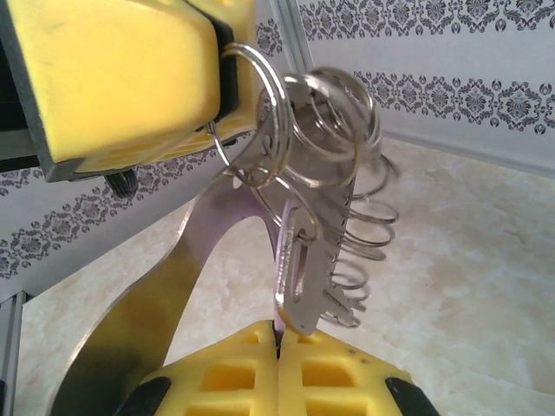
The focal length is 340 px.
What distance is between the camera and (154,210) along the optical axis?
0.725 m

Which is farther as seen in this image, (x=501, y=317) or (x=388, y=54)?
(x=388, y=54)

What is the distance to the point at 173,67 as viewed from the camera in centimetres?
5.6

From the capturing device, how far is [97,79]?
2.27 inches

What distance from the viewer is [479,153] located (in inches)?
21.23

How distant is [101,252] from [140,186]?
158 mm

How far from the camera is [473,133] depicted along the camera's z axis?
535 mm

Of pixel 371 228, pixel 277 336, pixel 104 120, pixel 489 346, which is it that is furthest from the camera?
pixel 371 228

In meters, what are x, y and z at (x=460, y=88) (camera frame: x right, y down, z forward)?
(0.277, -0.186, 0.512)

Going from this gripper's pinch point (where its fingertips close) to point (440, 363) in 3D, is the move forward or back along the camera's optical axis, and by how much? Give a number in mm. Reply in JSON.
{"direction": "forward", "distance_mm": 214}

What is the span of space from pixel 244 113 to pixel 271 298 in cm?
38.9

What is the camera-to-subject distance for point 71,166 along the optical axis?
2.80 inches

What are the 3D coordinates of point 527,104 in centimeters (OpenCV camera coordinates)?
(33.1, -14.2, 44.6)

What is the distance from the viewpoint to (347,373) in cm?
7.0

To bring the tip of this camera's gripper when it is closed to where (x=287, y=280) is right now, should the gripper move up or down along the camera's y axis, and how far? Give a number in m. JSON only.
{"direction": "up", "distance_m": 0.020}

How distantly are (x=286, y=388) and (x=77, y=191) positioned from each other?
69.0 centimetres

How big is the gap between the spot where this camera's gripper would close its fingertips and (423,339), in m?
0.290

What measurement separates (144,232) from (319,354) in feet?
2.134

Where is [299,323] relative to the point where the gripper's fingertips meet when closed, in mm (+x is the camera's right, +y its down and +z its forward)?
(5, -9, -13)

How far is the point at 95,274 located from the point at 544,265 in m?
0.655

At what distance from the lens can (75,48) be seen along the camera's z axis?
2.20 inches

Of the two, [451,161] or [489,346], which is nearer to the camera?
[489,346]

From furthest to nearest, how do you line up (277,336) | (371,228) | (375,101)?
(375,101) → (371,228) → (277,336)

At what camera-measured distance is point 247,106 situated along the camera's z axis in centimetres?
6.5

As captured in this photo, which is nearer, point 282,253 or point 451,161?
point 282,253

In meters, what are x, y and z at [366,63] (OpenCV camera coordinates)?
(0.167, -0.278, 0.637)

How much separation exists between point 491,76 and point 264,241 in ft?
1.295
